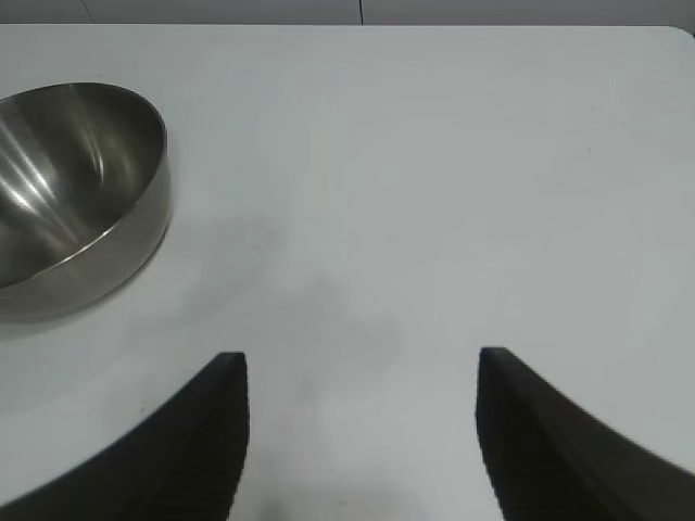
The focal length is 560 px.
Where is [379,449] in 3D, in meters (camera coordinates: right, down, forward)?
(0.014, 0.102, 0.282)

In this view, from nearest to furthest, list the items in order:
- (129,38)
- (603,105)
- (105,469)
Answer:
(105,469) < (603,105) < (129,38)

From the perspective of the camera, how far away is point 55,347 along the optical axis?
335 mm

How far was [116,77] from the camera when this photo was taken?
0.544 m

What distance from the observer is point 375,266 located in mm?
364

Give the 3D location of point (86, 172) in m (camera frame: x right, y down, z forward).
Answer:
(-0.203, -0.059, 0.431)

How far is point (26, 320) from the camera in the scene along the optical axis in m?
0.334

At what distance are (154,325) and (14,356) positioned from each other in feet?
0.267

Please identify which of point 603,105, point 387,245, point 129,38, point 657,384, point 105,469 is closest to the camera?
point 105,469

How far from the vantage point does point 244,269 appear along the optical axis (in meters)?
0.368

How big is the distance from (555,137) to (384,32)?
22.8cm

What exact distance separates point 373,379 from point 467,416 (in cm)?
5.4

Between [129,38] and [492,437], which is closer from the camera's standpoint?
[492,437]

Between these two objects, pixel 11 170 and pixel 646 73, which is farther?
pixel 646 73

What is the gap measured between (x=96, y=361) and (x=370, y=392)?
161 millimetres

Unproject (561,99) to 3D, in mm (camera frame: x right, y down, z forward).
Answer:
(180, -128, 479)

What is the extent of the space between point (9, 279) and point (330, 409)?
238mm

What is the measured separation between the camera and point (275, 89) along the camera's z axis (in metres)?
0.516

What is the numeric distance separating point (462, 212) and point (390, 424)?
16.7 cm

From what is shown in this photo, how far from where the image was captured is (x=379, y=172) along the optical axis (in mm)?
428

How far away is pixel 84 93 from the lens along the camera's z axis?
0.413 metres

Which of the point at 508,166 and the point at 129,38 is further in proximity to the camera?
the point at 129,38

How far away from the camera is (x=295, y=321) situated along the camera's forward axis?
338 mm
